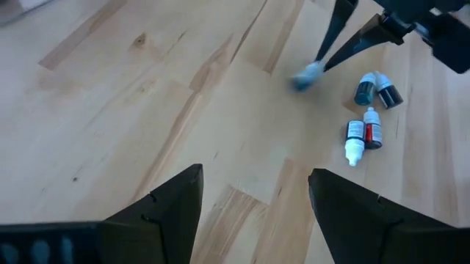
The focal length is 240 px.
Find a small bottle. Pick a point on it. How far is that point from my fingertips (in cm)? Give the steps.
Where the fingertips would meet: at (259, 175), depth ≈ 11.0 cm
Small bottle: at (356, 125), depth ≈ 24.2 cm
Forward = object depth - fingertip depth = 24.2 - 11.0 = 13.2 cm
Right of the fingertips ≈ 11.2 cm
Down from the fingertips ≈ -2.8 cm
Distance = √(forward² + right² + down²) = √(13.2² + 11.2² + (-2.8)²) = 17.5 cm
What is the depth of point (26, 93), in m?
0.176
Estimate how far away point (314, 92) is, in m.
0.264
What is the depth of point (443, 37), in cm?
18.7
